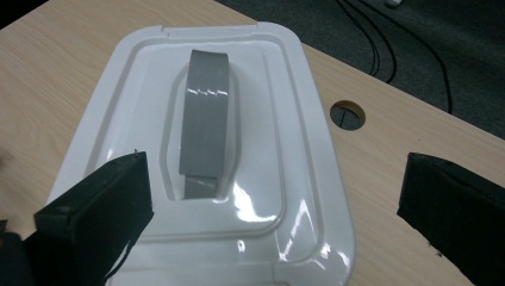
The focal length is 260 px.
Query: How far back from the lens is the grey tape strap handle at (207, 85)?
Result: 15.9 centimeters
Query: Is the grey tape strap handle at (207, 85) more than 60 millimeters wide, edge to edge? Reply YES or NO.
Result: NO
